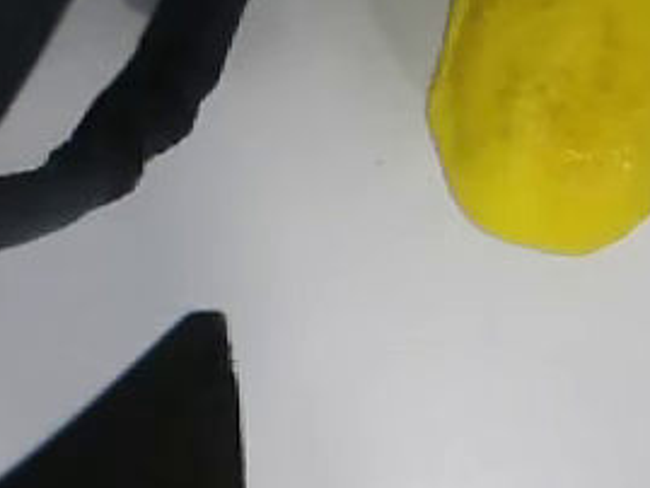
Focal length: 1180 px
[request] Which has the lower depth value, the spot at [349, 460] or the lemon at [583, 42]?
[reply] The lemon at [583, 42].
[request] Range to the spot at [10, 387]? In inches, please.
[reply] 11.1 in.
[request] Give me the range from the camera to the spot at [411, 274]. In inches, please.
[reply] 10.1 in.
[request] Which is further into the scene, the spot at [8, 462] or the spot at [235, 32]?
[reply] The spot at [8, 462].
